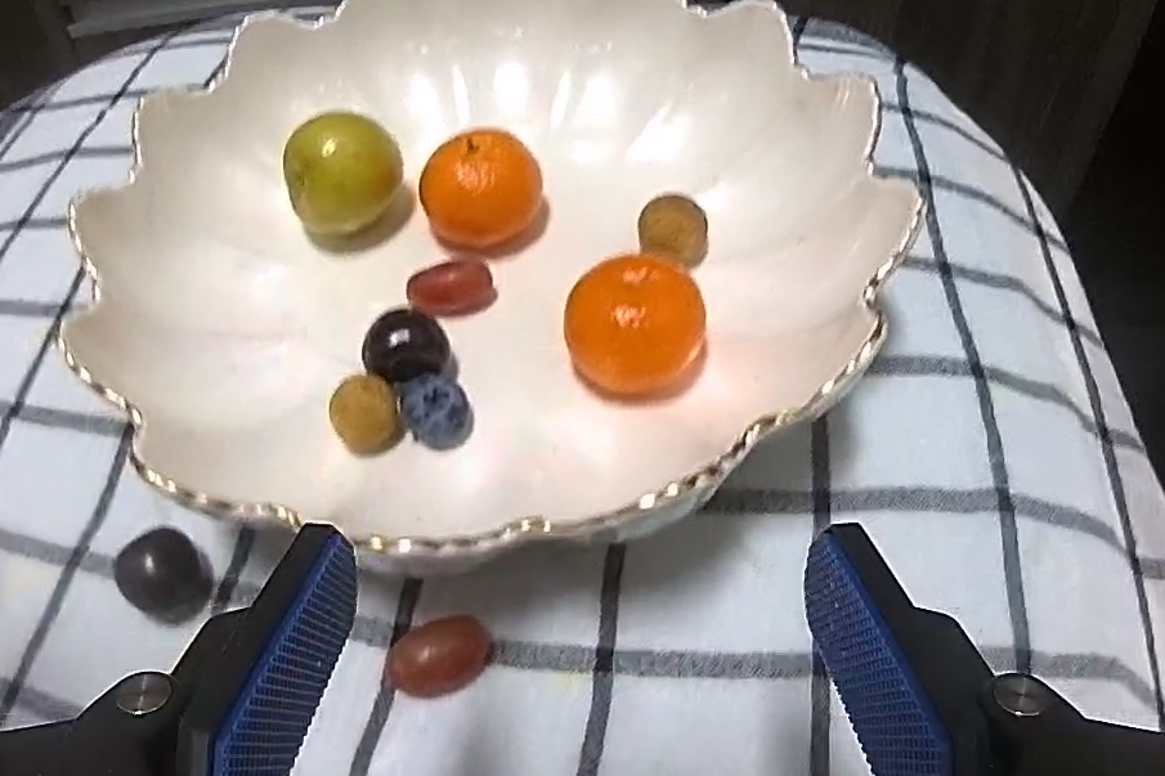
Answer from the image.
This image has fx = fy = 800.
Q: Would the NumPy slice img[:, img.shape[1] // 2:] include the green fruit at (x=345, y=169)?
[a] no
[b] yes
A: [a] no
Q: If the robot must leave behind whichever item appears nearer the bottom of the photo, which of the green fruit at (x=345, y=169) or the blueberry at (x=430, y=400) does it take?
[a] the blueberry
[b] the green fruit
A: [b] the green fruit
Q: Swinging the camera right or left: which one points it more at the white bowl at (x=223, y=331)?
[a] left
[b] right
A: [a] left
